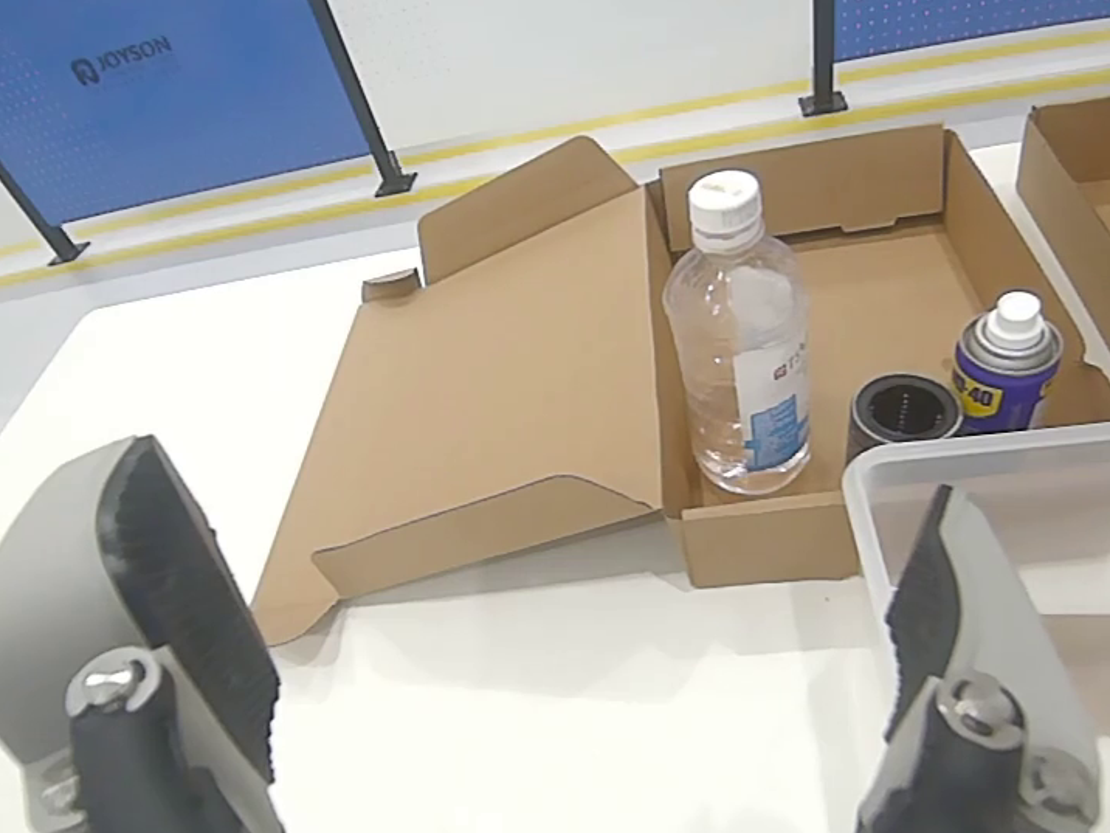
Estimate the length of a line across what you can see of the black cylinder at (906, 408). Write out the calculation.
Real span: about 5.4 cm
Endpoints: (848, 423), (956, 396)
Span in the image = sqrt((956 - 848)^2 + (423 - 396)^2) = 111 px
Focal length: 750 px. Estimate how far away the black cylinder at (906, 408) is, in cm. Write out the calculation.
Distance = focal length * real span / span in the image = 750 * 5.4 / 111 = 36.5 cm
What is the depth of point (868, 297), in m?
0.513
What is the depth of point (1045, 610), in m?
0.347
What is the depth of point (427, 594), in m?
0.439
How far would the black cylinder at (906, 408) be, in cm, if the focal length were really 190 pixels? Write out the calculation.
Distance = focal length * real span / span in the image = 190 * 5.4 / 111 = 9.2 cm
